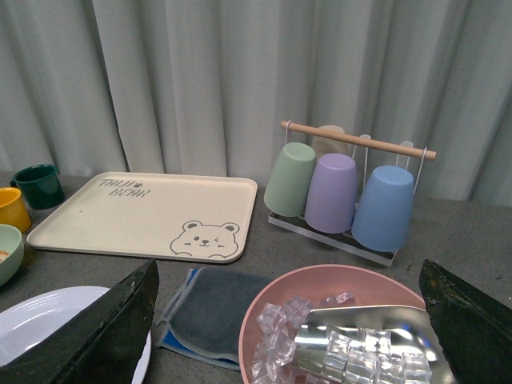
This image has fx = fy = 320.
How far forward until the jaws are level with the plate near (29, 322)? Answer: About 18.6 cm.
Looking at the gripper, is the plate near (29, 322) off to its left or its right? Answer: Left.
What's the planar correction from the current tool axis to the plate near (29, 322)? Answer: 29.3 cm to the left, 26.4 cm down.
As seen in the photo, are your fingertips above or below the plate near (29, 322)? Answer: Above.
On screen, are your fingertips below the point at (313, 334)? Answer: No.
